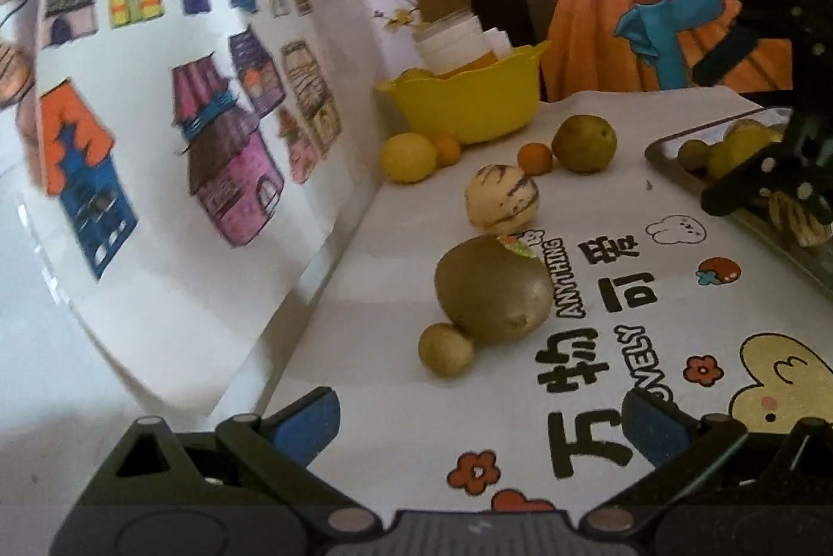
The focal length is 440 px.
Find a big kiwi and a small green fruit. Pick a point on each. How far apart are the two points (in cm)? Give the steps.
Big kiwi: at (493, 290), depth ~ 20.1 cm
Small green fruit: at (445, 350), depth ~ 20.2 cm
Offset in the image plane ~ 3.5 cm
Depth offset = 20.2 - 20.1 = 0.1 cm
Distance = sqrt(offset in the image plane**2 + depth offset**2) = sqrt(3.5**2 + 0.1**2) = 3.5 cm
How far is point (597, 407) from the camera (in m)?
0.180
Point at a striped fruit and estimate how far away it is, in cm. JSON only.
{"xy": [801, 222], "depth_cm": 20.5}
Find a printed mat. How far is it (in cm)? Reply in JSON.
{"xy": [643, 288], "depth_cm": 23.7}
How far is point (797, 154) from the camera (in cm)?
13.7
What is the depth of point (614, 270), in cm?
25.8
